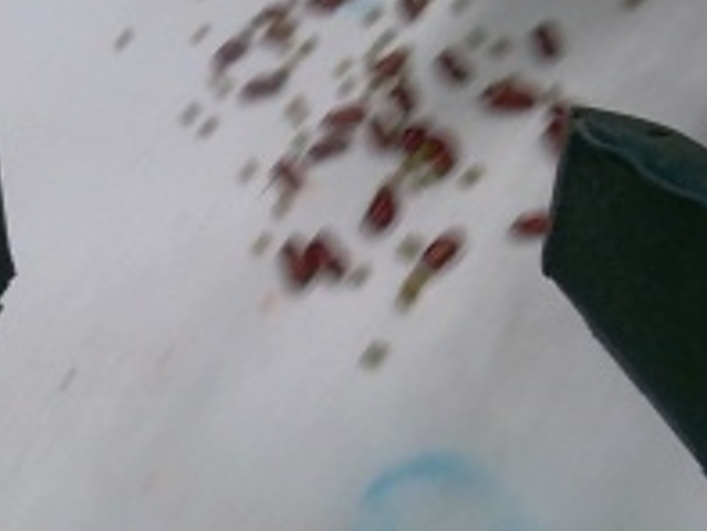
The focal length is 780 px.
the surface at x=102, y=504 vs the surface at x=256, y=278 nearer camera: The surface at x=102, y=504
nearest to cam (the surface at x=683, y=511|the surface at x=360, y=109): The surface at x=683, y=511
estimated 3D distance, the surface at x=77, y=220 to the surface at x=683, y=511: 19cm
